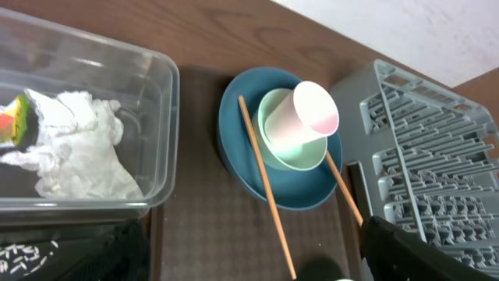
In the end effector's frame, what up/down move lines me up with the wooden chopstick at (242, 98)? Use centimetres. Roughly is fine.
The gripper's vertical error to the wooden chopstick at (242, 98), expressed in its own frame, is 3 centimetres down.

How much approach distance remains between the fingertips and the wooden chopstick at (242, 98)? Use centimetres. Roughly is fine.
Moving straight along its axis, the tool tip reaches the level of the wooden chopstick at (242, 98) after 27 centimetres.

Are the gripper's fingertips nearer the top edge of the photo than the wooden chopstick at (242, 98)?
No.

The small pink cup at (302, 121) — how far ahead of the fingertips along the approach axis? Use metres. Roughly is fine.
The axial distance from the jaws to the small pink cup at (302, 121) is 0.21 metres.

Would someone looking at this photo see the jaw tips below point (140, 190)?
Yes.

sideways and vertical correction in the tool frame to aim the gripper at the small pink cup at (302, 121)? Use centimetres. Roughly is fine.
To center the small pink cup at (302, 121) on the tool axis, the gripper moves 6 centimetres right and 4 centimetres down.

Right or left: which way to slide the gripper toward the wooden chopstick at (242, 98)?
Relative to my fingers, the wooden chopstick at (242, 98) is on my left.

